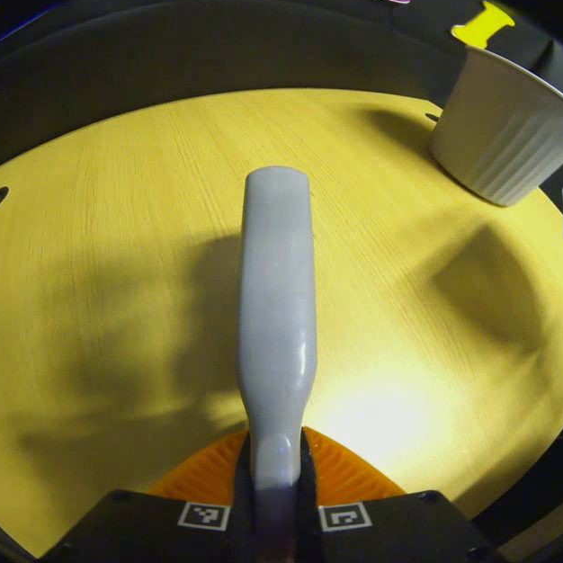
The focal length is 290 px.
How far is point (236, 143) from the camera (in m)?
0.27
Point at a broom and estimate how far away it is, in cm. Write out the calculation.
Pixel: (278, 289)
Edges: (240, 389), (310, 391)
Size in the image = √((310 - 240)² + (391 - 389)²) = 70 px
Real size ≈ 2.6 cm
Distance = focal length · real size / size in the image = 290 · 2.6 / 70 = 10.8 cm
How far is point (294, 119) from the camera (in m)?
0.30
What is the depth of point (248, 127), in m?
0.28
